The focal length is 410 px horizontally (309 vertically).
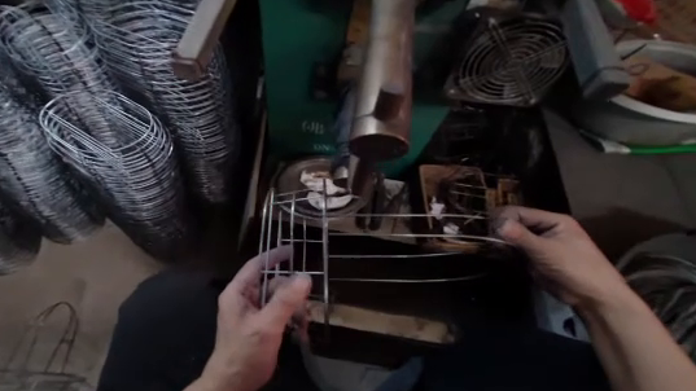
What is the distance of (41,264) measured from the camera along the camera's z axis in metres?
0.954

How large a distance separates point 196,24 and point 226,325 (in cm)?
37.3

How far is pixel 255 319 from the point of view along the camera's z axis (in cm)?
31.8

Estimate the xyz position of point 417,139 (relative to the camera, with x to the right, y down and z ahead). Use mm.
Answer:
(139, -160, 874)

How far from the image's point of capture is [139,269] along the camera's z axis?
99.8 cm

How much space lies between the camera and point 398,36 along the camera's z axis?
32.8 cm

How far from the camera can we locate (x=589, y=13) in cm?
40.5

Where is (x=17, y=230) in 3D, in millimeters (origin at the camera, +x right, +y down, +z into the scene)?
(-807, 113, 893)

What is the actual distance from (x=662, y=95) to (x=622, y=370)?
2.187 ft

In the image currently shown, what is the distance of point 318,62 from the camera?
668 millimetres

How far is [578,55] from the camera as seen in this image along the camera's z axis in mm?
395

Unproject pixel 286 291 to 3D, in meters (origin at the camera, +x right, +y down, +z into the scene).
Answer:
(-0.049, 0.096, 0.320)

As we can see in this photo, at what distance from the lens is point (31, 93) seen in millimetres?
577

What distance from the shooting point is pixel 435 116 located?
816 mm
